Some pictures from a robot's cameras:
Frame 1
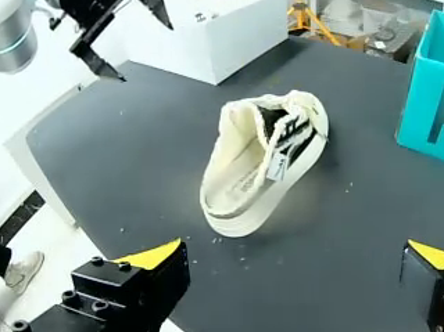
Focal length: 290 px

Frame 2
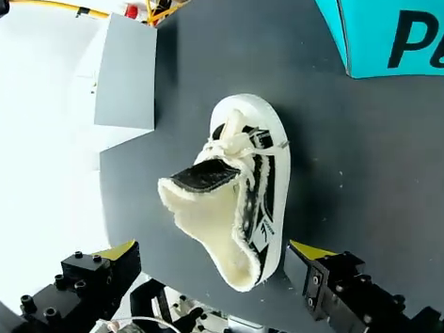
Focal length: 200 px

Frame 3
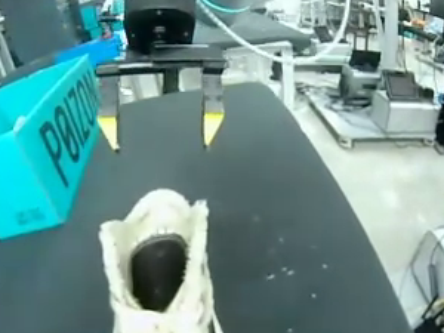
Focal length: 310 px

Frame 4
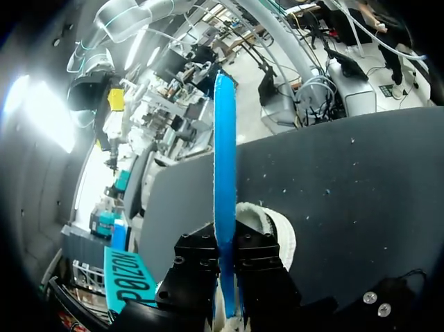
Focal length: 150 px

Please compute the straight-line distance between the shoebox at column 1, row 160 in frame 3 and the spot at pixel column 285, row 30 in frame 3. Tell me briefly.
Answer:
~56.0 in
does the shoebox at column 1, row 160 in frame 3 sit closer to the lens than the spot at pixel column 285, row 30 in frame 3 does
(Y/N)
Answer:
Y
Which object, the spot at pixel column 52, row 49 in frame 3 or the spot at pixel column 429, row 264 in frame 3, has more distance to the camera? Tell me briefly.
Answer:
The spot at pixel column 52, row 49 in frame 3 is more distant.
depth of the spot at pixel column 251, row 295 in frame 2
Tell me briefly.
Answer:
10.8 in from the camera.
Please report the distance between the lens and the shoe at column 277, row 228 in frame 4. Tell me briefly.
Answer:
The camera is 4.6 in from the shoe at column 277, row 228 in frame 4.
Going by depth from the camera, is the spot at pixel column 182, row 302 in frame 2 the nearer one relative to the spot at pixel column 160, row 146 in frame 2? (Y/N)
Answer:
N
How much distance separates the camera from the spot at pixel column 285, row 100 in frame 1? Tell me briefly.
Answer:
15.3 in from the camera.
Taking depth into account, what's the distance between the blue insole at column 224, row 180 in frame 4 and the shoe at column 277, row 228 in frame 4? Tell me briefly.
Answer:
~3.0 in
